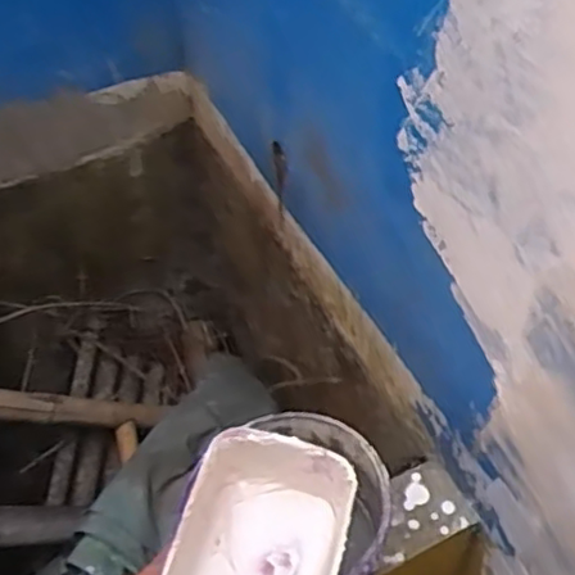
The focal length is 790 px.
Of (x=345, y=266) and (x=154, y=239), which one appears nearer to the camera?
(x=345, y=266)

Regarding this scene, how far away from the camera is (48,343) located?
1.55m

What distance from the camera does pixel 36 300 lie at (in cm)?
141.1

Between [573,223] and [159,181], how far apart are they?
1095 mm

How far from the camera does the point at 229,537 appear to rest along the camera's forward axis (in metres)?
0.59

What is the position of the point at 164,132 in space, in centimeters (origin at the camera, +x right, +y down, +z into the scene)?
(-21.1, -26.6, 138.0)

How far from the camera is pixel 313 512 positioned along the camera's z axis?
612 mm

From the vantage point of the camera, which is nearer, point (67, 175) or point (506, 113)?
point (506, 113)

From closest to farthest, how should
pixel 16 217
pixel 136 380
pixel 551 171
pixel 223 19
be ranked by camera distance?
pixel 551 171 < pixel 223 19 < pixel 16 217 < pixel 136 380

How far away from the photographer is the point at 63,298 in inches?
56.38

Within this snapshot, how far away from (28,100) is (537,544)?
961 millimetres

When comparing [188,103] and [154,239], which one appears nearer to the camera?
[188,103]

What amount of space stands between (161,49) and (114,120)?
14.0cm

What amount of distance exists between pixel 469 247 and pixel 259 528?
11.77 inches

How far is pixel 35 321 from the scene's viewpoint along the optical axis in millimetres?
1511

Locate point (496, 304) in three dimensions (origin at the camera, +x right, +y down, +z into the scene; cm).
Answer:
(18.2, 1.5, 68.7)

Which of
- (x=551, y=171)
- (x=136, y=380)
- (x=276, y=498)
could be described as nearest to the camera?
(x=551, y=171)

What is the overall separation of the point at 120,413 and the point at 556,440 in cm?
94.9

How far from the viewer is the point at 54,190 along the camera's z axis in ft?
4.41

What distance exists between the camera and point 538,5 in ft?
1.64

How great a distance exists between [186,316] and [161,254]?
0.605ft

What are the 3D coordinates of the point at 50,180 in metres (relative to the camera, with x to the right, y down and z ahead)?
(-0.394, -0.178, 1.333)

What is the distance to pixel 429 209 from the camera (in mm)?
729
